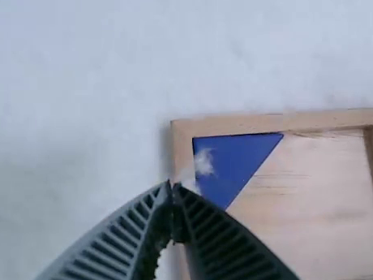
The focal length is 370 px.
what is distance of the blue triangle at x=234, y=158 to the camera Roughly 17.0 cm.
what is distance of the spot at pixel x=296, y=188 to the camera Roughly 17.8 cm.
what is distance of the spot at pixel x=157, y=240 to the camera Roughly 11.0 cm.
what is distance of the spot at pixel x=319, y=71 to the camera Roughly 18.9 cm.
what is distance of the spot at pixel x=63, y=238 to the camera Roughly 16.2 cm.
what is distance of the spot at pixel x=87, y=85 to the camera Roughly 17.3 cm.
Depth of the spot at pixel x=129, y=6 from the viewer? 18.2 cm.
